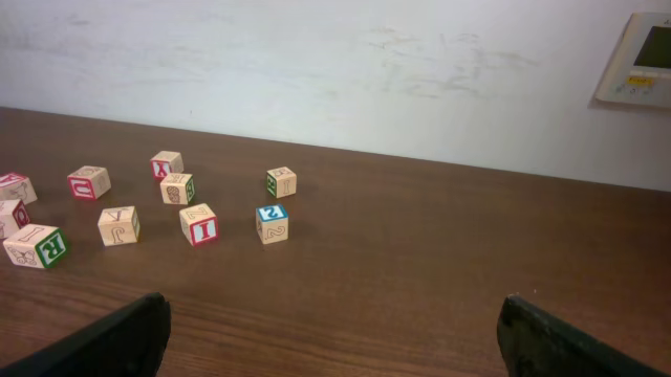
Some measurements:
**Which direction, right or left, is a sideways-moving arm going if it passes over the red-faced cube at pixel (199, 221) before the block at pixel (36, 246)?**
left

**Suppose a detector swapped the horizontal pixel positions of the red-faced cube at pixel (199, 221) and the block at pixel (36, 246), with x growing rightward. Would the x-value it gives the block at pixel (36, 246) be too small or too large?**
too large

